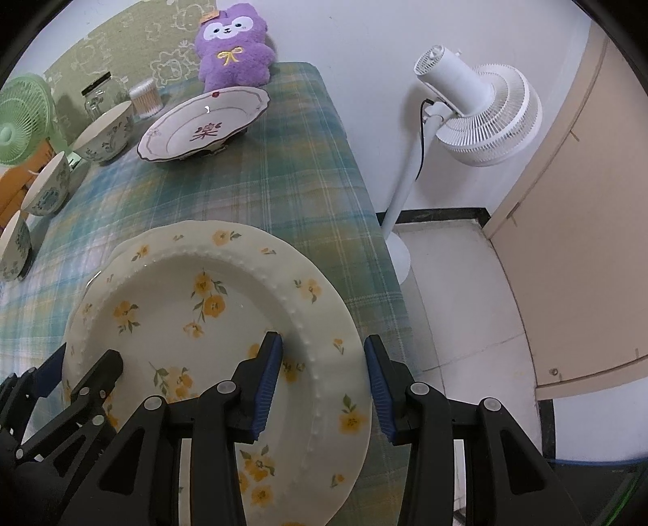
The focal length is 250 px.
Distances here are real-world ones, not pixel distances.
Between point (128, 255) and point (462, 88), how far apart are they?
1.850 feet

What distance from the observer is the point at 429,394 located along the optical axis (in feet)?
0.236

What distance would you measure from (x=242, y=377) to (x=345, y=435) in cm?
5.0

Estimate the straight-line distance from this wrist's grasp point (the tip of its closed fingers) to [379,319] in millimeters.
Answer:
50

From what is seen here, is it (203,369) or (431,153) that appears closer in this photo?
(203,369)

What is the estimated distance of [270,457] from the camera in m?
0.098

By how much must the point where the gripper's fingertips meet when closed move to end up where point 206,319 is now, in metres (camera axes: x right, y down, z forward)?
(-0.071, -0.012, 0.009)

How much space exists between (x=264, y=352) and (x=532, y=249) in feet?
3.785

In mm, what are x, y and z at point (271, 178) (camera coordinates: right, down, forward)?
(-48, -93, 219)

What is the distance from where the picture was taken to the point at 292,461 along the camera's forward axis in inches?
3.54

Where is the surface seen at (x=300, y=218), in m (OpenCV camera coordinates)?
(-0.018, -0.048, 0.197)

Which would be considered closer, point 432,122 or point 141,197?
point 141,197

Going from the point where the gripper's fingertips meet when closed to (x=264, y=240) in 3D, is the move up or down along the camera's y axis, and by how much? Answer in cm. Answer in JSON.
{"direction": "up", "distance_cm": 5.7}

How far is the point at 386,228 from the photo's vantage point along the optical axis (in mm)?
825

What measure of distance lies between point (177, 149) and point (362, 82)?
19.07 inches

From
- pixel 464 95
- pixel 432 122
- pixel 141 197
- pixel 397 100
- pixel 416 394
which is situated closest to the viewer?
pixel 416 394

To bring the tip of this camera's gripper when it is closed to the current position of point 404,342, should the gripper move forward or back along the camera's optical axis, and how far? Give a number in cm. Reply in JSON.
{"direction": "forward", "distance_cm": 2.6}

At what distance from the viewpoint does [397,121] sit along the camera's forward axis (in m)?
0.592

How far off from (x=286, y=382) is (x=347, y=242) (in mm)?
113

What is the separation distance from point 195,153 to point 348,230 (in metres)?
0.191

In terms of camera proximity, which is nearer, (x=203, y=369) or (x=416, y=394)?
(x=416, y=394)

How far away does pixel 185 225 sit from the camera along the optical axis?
0.142 m

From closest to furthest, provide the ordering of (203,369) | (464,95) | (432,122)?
(203,369) → (464,95) → (432,122)

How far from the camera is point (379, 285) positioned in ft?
0.565

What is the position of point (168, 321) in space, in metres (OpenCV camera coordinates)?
(-0.099, 0.028, 0.137)

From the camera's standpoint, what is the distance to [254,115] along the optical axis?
225mm

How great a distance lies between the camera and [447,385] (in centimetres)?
79.7
